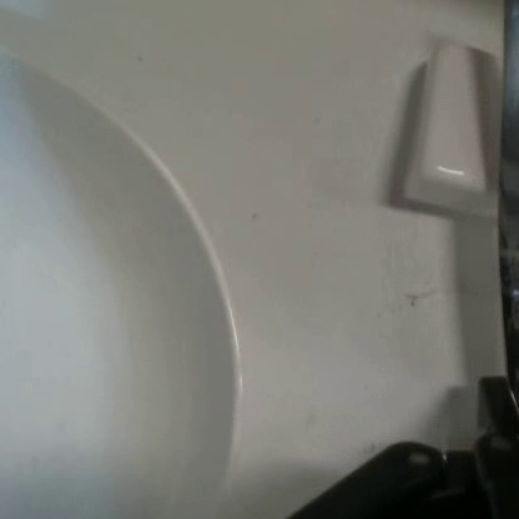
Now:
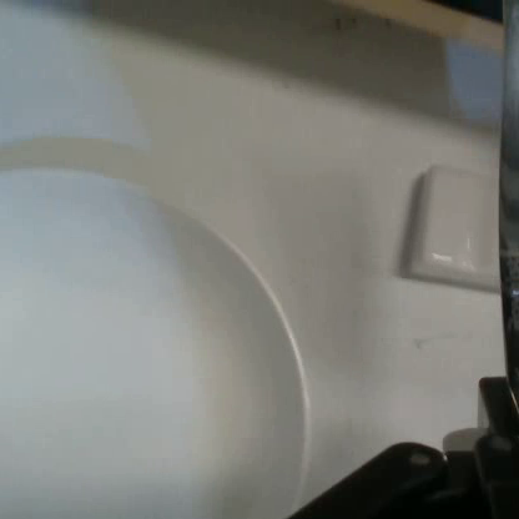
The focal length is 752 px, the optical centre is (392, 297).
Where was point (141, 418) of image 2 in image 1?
[6, 397]
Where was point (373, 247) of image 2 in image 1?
[351, 162]
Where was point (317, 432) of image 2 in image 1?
[265, 422]
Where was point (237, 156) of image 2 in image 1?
[158, 26]
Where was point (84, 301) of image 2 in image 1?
out of view
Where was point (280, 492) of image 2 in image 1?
[201, 510]
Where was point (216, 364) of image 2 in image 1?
[117, 322]
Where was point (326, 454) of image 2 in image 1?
[276, 455]
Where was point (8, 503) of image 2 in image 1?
out of view
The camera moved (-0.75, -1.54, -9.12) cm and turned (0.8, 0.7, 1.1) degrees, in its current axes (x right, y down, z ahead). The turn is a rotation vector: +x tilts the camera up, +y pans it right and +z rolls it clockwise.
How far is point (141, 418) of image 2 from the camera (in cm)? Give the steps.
Match in image 1: (6, 397)
Lens distortion: small
With the camera's turn undone = (6, 397) rotated by (-0.8, -0.7, -1.1) degrees = (-4, 416)
Shift in x = -4 - 141 = -145 px
Pixels from centre = -4 - 392 = -396 px
Depth = (focal length · move right - pixels from centre · move ahead) / shift = (752 · (-0.75) - (-396) · (-9.12)) / (-145) = (-564 - 3611.52) / (-145) = -4175.52 / (-145) = 28.8 cm
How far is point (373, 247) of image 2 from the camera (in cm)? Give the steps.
Match in image 1: (351, 162)
Lens distortion: small
With the camera's turn undone = (351, 162) rotated by (-0.8, -0.7, -1.1) degrees = (339, 174)
Shift in y = 174 - 247 = -73 px
Pixels from centre = 174 - 297 = -123 px
Depth = (focal length · move down - pixels from centre · move ahead) / shift = (752 · (-1.54) - (-123) · (-9.12)) / (-73) = (-1158.08 - 1121.76) / (-73) = -2279.84 / (-73) = 31.2 cm
